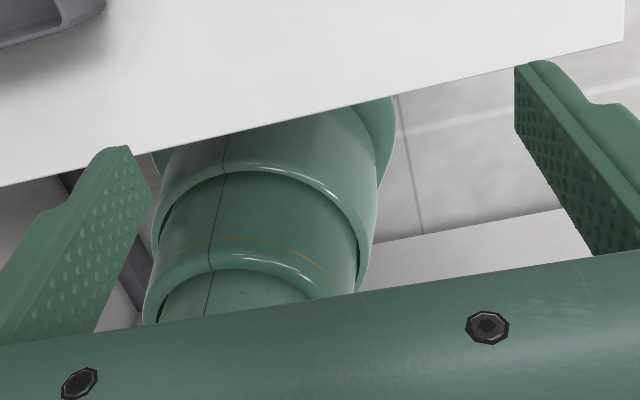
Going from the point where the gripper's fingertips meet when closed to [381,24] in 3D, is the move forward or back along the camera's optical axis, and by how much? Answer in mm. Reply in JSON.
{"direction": "forward", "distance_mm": 136}

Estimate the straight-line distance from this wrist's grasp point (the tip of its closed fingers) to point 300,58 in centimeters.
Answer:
16.0

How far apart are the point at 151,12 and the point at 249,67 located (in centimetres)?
6.1

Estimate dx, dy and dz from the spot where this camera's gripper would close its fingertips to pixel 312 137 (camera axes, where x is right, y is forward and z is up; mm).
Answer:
(-10, 576, 69)

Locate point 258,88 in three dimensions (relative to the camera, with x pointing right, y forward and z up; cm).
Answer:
(-3.7, 30.8, 6.6)

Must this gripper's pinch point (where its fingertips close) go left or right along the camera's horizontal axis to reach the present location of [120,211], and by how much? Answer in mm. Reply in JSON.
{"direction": "left", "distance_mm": 54}

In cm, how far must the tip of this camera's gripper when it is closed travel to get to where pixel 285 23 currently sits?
16.0

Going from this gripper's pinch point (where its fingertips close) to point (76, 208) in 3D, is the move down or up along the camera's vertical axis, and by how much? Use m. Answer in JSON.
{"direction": "down", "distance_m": 0.021}

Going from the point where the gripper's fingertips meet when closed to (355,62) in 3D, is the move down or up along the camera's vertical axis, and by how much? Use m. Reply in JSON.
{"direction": "up", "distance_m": 0.061}

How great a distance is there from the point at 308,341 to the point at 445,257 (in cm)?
117.4

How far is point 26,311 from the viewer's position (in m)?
0.101

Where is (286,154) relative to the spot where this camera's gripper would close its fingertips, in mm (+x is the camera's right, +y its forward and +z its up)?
(-43, 525, 41)

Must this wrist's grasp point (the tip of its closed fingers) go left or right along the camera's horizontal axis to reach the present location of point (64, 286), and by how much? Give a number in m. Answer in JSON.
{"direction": "left", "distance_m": 0.055}

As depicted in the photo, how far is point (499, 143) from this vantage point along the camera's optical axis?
1.211 metres

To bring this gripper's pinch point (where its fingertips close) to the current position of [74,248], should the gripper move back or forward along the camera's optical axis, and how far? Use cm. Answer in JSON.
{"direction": "back", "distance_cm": 3.3}

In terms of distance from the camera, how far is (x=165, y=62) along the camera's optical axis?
0.990 feet

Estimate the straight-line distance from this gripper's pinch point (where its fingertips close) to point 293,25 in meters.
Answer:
0.159

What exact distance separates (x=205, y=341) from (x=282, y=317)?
1.0cm

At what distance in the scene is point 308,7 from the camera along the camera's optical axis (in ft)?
0.931

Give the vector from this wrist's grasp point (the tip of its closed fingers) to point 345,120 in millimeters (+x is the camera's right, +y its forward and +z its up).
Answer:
(41, 683, 109)
